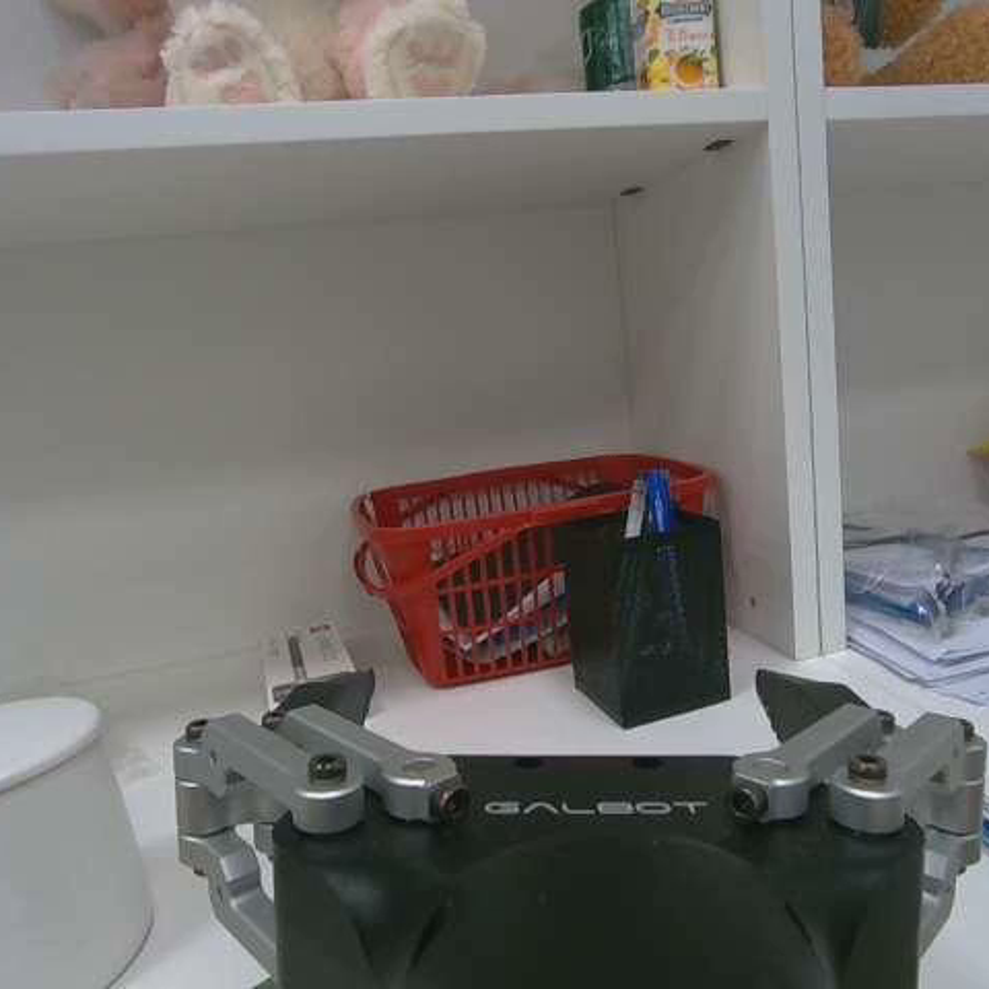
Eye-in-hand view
The camera sees the red basket at a depth of 500mm.
The distance from the black pen holder at (645, 598) to the red basket at (458, 555) is 122mm.
Edge to edge, the black pen holder spans 92mm.
The distance from the camera to the black pen holder is 449mm.
